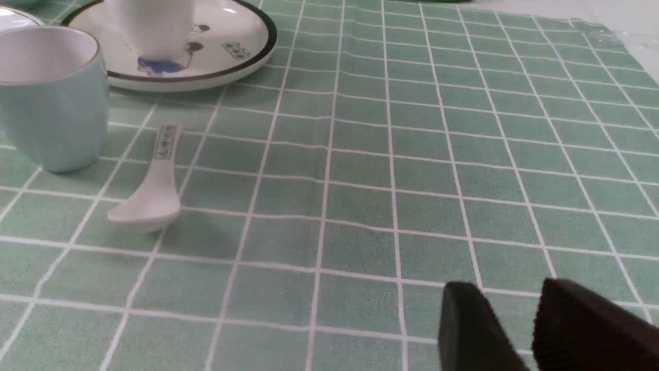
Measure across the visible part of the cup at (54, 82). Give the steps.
Real size ~ 9.3 cm
Opposite edges: (54, 26), (54, 172)
Apparent size = 172 - 26 = 146 px
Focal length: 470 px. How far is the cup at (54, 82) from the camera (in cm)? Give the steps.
Distance from the camera = focal length * real size / apparent size = 470 * 9.3 / 146 = 29.9 cm
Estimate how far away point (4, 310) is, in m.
0.23
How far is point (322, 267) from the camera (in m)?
0.27
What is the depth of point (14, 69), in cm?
29.2
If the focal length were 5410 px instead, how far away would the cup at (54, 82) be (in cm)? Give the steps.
Distance from the camera = focal length * real size / apparent size = 5410 * 9.3 / 146 = 344.6 cm
